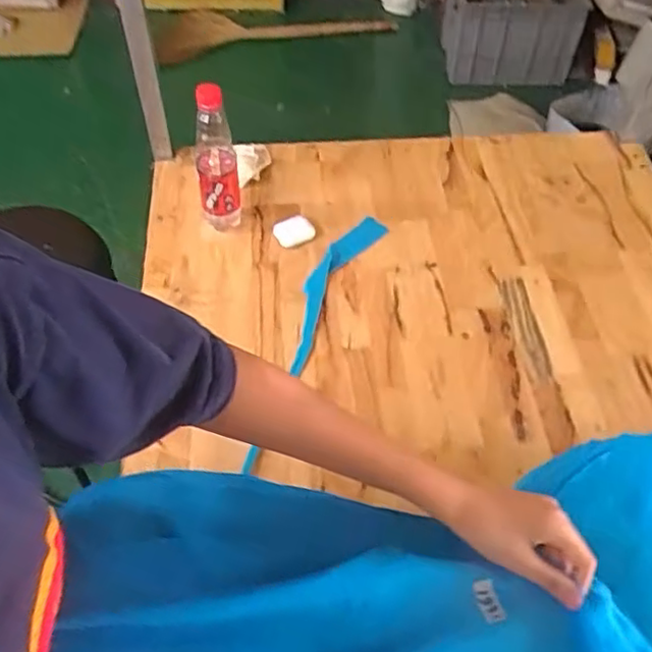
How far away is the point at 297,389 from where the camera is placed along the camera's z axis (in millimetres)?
525

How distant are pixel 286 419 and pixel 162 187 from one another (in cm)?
63.6

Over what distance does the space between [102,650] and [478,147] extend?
90.6cm

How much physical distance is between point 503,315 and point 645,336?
0.603ft

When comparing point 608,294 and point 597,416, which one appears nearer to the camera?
point 597,416

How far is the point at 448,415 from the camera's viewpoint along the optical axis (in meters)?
0.812

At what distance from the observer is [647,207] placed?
1.012 meters

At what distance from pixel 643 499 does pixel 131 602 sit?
0.462 m

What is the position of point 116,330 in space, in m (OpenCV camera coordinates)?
(-0.133, 0.003, 0.427)

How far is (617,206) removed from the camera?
1.020 meters

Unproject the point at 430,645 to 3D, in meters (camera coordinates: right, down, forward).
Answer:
(0.077, 0.237, 0.498)

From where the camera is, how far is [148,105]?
3.358 ft

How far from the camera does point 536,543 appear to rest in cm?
53.1

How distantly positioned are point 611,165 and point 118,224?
31.85 inches

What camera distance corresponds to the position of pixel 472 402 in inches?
31.92

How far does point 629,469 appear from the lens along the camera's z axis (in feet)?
2.119

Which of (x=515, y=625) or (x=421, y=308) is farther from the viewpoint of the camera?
(x=421, y=308)

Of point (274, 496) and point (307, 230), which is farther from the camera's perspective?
point (307, 230)

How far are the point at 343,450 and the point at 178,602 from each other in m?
0.173

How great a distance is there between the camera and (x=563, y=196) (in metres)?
1.058

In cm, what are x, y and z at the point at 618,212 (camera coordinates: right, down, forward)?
(44.3, -17.2, 101.5)

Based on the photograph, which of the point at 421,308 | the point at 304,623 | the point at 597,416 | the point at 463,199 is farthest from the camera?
the point at 463,199

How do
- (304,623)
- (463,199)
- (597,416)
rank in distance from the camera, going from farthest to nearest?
(463,199) → (597,416) → (304,623)
